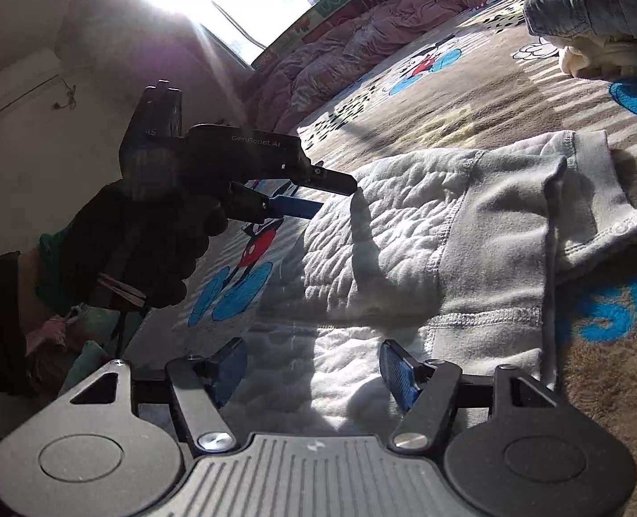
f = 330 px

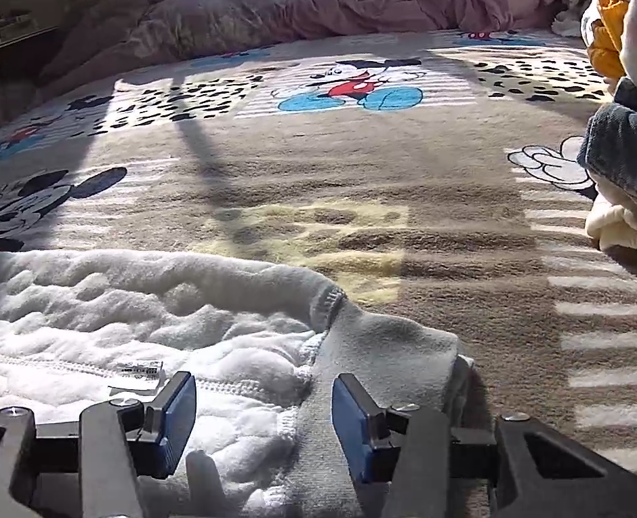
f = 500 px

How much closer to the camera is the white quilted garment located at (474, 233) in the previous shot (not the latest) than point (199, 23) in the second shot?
107.0cm
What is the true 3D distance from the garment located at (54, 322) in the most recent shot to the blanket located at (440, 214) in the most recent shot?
23.9cm
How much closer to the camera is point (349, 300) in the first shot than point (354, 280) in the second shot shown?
7.0cm
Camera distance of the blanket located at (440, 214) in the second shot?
32.5cm
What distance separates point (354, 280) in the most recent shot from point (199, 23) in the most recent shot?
119.8cm
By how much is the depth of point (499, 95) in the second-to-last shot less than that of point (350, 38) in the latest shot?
84.5cm
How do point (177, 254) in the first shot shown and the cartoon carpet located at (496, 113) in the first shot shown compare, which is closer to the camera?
point (177, 254) in the first shot shown
